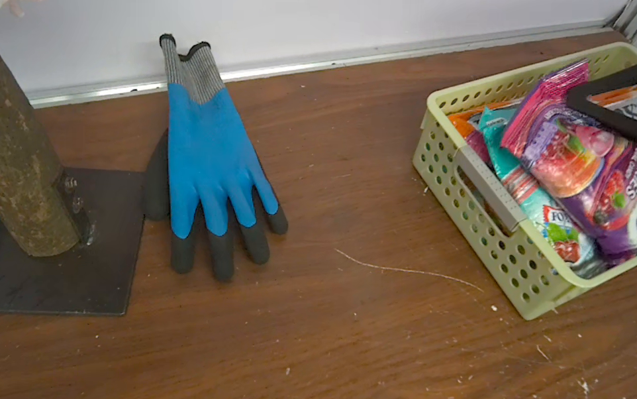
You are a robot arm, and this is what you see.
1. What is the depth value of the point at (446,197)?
45.9 cm.
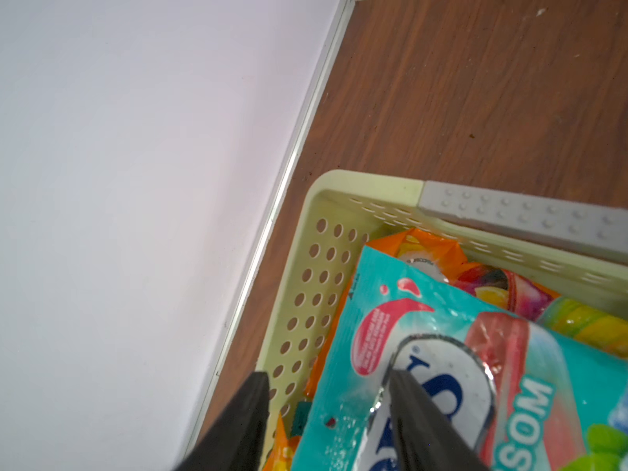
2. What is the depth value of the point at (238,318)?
32.8 cm.
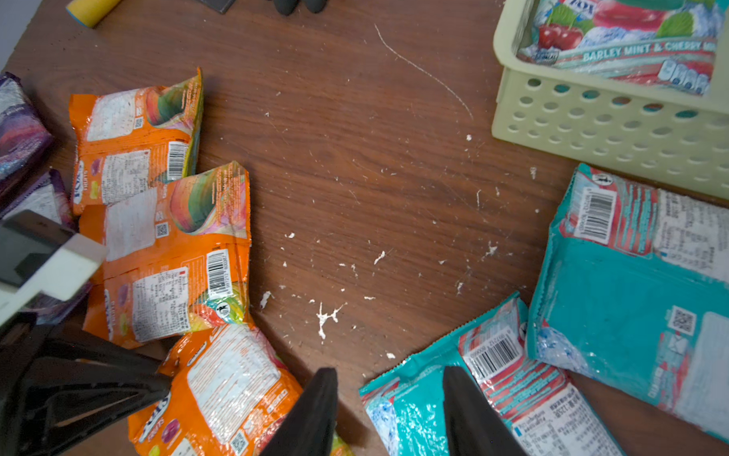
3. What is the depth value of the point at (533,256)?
19.8 cm.
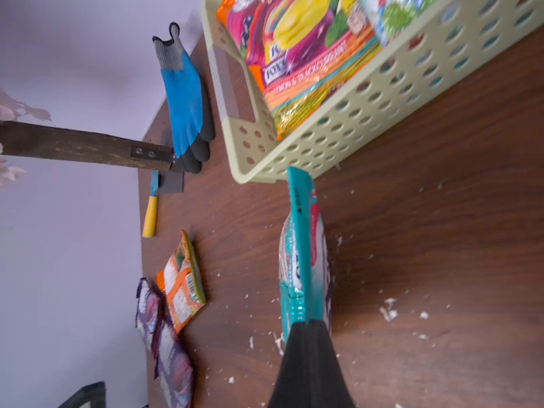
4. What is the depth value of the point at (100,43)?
48.6 cm.
